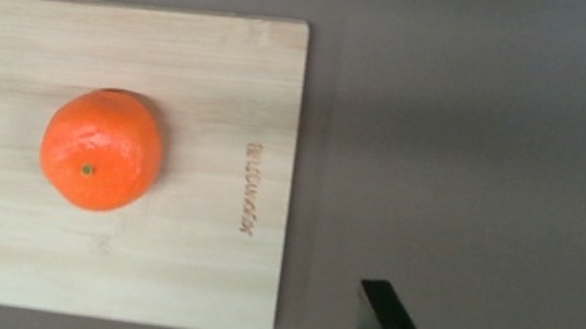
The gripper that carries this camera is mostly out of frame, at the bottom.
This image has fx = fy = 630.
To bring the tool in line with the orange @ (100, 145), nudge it left.
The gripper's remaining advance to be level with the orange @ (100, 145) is 21.5 centimetres.
